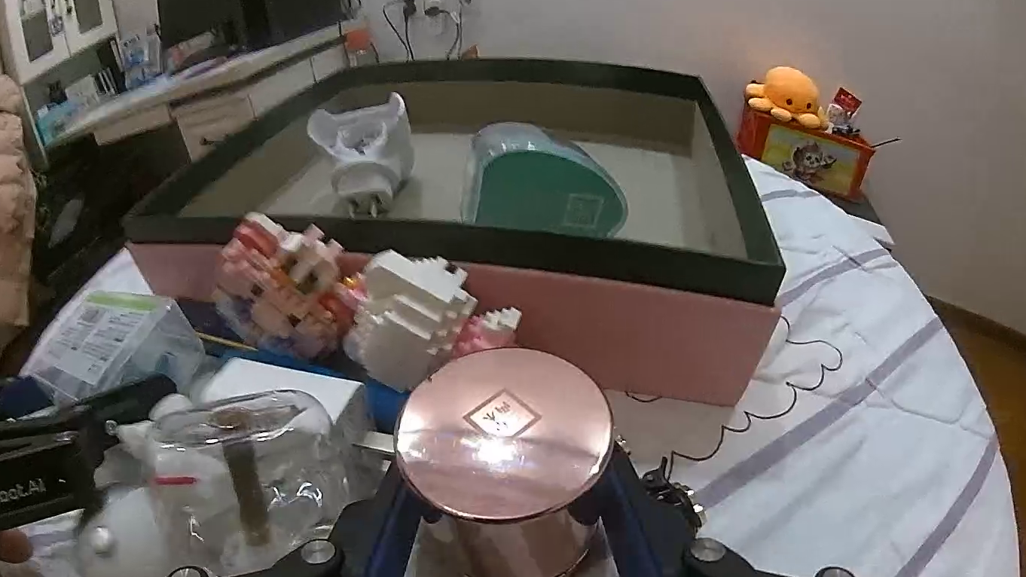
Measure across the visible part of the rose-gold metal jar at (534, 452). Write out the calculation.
Physical size ≈ 4.2 cm
Edges: (441, 511), (609, 406)
Apparent size = √((609 - 441)² + (511 - 406)²) = 198 px
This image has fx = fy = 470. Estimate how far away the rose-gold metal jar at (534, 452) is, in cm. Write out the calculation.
Depth = focal length · physical size / apparent size = 470 · 4.2 / 198 = 10.0 cm
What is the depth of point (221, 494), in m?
0.093
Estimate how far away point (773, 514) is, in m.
0.121
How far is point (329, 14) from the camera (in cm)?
100.1
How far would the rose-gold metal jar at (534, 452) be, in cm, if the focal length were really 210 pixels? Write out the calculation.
Depth = focal length · physical size / apparent size = 210 · 4.2 / 198 = 4.5 cm
